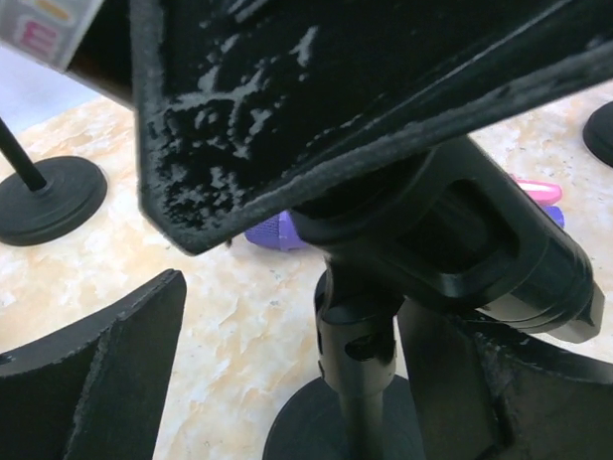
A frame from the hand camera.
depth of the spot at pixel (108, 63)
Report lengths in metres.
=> 0.053 metres
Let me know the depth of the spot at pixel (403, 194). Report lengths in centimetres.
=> 6.6 centimetres
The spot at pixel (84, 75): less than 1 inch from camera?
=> no
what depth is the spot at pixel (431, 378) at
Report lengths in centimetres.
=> 11.4 centimetres
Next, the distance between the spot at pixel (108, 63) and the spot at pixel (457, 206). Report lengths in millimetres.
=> 61 millimetres
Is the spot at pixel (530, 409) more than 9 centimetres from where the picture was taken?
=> no
